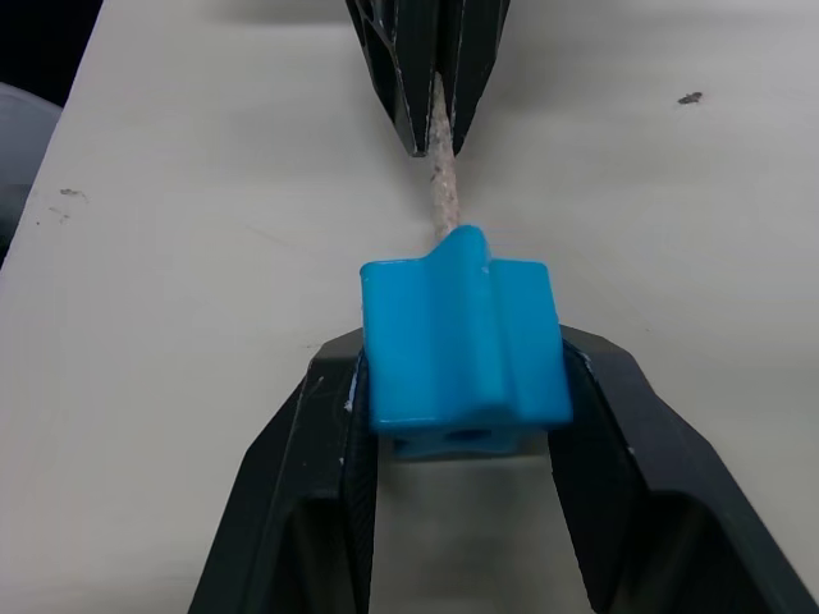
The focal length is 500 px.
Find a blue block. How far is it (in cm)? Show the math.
Position in the image: (465, 344)
Edges: (455, 229), (474, 450)
Apparent size = sqrt((474 - 455)^2 + (450 - 229)^2) = 222 px
True size: about 3.5 cm
Depth = focal length * true size / apparent size = 500 * 3.5 / 222 = 7.9 cm
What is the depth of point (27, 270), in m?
0.104
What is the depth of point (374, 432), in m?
0.075
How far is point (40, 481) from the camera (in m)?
0.086
